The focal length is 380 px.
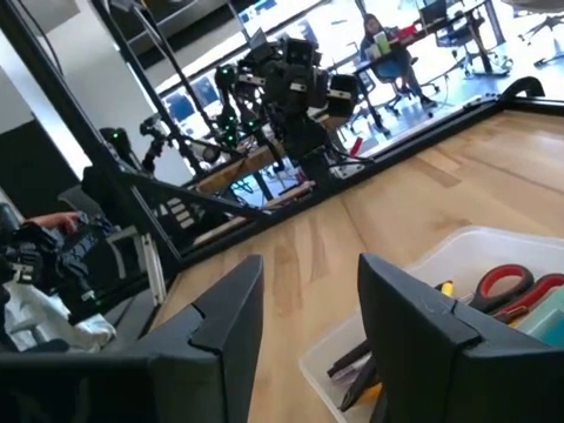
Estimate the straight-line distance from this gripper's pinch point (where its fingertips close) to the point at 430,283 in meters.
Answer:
0.274

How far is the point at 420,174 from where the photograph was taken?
0.618m

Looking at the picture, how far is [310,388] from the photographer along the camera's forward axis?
1.080ft

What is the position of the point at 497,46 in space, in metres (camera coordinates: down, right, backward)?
(-1.605, 2.097, -3.675)

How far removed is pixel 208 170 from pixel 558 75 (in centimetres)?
303.6

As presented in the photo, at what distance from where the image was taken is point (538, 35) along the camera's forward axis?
11.816 ft

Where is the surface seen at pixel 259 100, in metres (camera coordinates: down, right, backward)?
(-0.171, -0.035, -0.590)

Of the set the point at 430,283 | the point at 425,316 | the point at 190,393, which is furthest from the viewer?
the point at 430,283

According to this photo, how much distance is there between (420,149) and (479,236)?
1.225ft

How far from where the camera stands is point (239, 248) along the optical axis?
73.1cm

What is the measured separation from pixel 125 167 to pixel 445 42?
3.811 meters

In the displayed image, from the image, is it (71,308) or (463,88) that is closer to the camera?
(71,308)

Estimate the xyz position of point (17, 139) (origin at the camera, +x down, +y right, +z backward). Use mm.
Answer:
(-521, -1911, -2736)

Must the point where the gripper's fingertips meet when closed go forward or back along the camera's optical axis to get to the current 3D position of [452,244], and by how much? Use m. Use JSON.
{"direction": "forward", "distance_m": 0.253}

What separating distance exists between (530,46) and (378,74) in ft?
4.746

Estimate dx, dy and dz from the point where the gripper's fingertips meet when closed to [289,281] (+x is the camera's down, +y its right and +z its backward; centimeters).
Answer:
(7.7, -0.1, -41.2)

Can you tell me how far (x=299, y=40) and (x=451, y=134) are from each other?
328 millimetres

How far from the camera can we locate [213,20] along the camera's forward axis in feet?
12.254

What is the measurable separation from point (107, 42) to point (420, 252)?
3821mm

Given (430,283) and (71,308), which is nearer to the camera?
(430,283)

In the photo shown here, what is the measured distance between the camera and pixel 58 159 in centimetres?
279.4

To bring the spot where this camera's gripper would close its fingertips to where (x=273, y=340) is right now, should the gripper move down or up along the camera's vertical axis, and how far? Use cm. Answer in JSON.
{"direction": "down", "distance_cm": 12.3}

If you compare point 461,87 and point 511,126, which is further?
point 461,87

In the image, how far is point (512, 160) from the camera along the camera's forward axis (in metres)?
0.508

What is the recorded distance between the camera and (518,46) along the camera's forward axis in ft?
11.921

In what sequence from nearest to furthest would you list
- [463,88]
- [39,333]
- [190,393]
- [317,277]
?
[190,393]
[317,277]
[39,333]
[463,88]

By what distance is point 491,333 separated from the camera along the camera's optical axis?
0.064 metres
